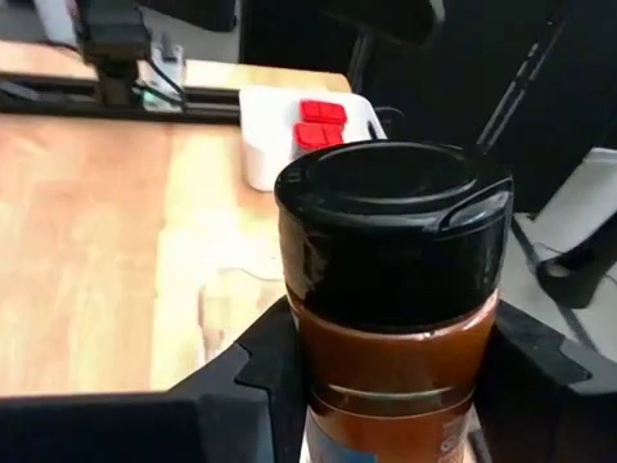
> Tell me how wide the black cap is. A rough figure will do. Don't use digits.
Forty millimetres.
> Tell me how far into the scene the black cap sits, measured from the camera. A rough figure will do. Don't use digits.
Sixty-eight millimetres.
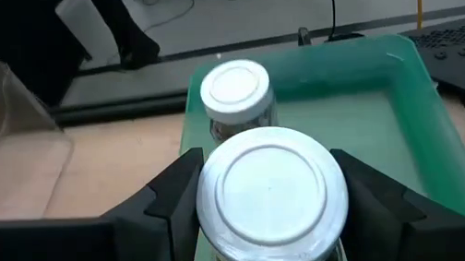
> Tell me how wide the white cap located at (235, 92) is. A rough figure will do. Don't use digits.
Forty-four millimetres.
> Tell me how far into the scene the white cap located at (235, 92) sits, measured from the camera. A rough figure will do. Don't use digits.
One hundred eighty-three millimetres.
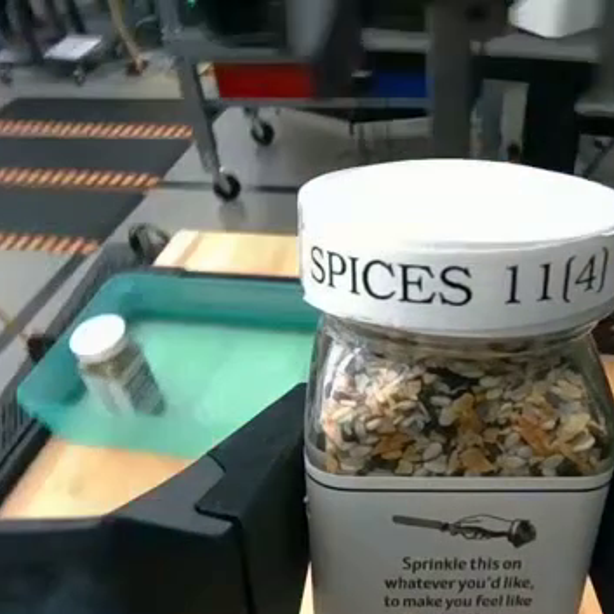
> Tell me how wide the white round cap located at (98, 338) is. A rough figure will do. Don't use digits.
Forty-nine millimetres.
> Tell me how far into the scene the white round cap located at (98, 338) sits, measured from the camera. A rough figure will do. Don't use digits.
Four hundred eighty-one millimetres.
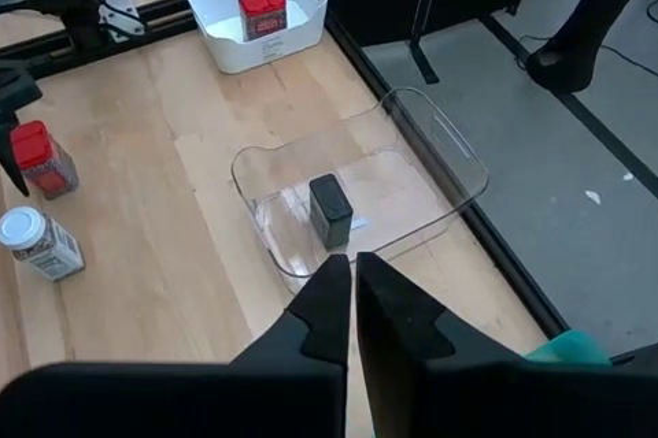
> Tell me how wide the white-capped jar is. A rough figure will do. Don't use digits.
Forty-eight millimetres.
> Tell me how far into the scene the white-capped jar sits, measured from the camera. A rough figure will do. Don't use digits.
Four hundred sixty-six millimetres.
